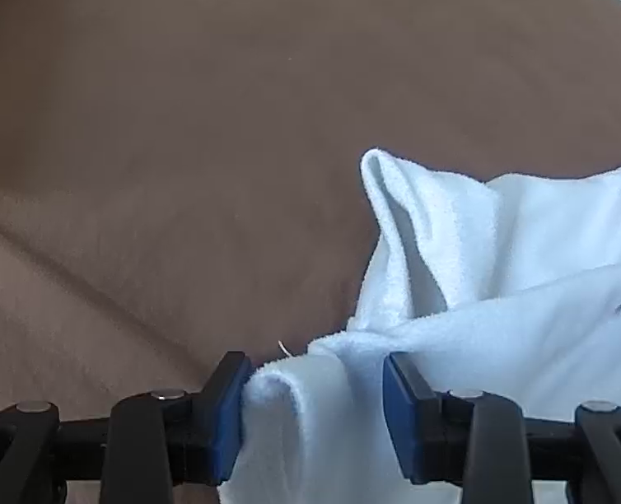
**Is it the spot at pixel (238, 279) or the spot at pixel (291, 155) that's farther from the camera?**
The spot at pixel (291, 155) is farther.

**Find the depth of the spot at pixel (280, 111). Measure in inches.**
That's 9.1 inches.

**The spot at pixel (23, 309) from the spot at pixel (28, 137), distance (inches)?**
Best guess: 2.3 inches.

